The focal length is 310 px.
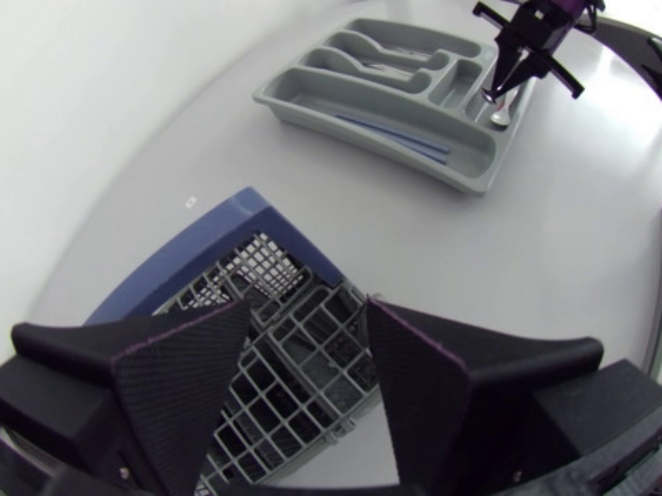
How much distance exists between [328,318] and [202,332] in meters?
0.112

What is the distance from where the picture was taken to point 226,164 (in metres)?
0.452

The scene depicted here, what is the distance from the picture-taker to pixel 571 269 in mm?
251

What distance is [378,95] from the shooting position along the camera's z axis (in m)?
0.375

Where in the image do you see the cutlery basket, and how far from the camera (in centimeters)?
(293, 324), 18.1 centimeters

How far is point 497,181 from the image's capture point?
0.319 m

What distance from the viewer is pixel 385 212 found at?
0.340m

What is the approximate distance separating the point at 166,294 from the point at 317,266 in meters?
0.080

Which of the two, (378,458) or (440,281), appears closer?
(378,458)

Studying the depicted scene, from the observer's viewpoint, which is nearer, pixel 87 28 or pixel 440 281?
pixel 440 281

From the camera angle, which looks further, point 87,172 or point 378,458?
point 87,172

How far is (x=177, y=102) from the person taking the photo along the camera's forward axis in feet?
1.940

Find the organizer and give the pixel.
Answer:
(348, 117)

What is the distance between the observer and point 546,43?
226 mm

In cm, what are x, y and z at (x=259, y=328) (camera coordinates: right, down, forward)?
(-4.3, 5.0, 18.5)

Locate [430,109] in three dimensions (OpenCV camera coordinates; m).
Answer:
(0.122, -0.165, 0.337)

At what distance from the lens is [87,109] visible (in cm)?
42.8

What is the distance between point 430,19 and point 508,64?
375 millimetres

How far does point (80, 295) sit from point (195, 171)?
31.3cm
